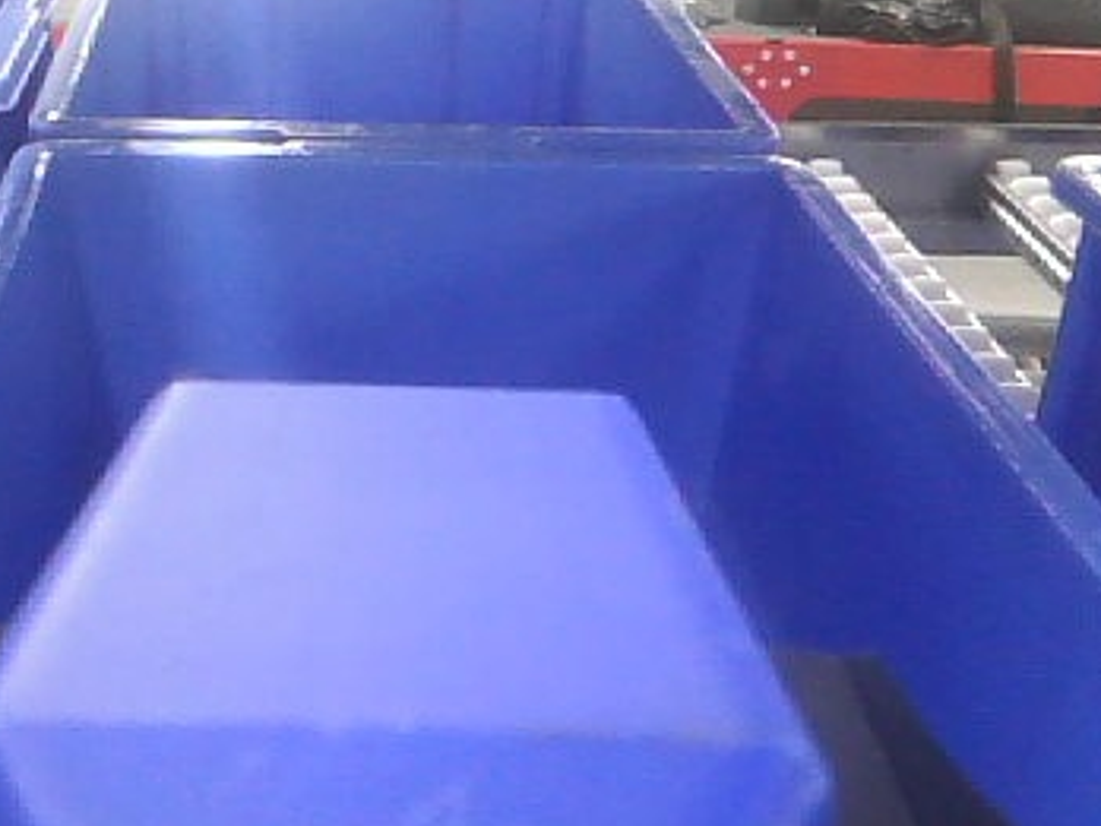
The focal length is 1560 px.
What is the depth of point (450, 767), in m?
0.073
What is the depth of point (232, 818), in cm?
7.0
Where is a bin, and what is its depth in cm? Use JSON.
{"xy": [305, 26], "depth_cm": 109.3}
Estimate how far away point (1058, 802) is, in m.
0.435
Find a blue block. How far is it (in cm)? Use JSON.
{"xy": [387, 786], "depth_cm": 7.2}
